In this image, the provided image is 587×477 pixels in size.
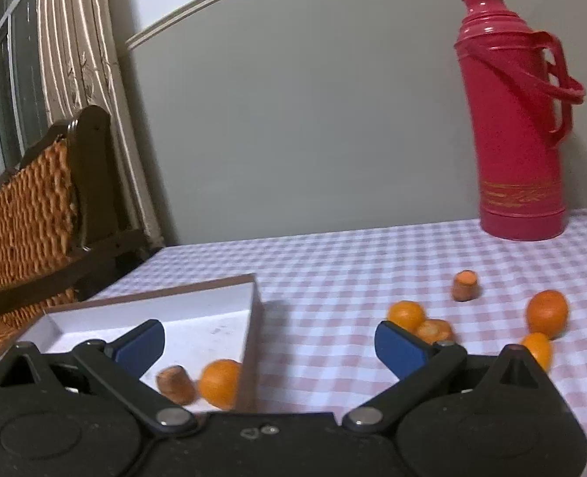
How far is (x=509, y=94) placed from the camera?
1.070ft

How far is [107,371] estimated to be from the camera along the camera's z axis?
0.068 metres

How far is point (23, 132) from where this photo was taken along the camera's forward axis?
1111mm

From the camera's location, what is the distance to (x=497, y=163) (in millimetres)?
385

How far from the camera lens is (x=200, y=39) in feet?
1.967

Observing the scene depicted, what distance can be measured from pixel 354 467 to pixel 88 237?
753 millimetres

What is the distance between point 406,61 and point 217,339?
52.4cm

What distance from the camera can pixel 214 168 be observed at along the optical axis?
2.276 feet

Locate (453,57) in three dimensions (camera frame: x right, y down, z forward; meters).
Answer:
(0.282, -0.311, 0.452)

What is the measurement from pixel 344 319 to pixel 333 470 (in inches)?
11.22

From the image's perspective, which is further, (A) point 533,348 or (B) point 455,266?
(B) point 455,266

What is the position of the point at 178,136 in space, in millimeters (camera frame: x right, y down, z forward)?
(-264, -237, 700)

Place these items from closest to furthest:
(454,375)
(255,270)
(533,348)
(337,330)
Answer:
(454,375) < (533,348) < (337,330) < (255,270)

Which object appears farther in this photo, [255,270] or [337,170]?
[337,170]

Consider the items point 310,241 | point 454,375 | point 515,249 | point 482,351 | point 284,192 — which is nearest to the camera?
point 454,375

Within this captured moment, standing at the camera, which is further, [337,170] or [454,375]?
[337,170]

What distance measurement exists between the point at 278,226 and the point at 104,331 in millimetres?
409

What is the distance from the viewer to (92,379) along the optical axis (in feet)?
0.217

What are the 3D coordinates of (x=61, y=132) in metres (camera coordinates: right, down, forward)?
(-0.611, -0.289, 0.674)

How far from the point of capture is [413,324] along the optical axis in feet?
0.828

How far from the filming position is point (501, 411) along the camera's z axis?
0.052 m

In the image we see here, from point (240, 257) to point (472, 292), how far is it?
0.394 meters

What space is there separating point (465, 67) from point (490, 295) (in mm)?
316
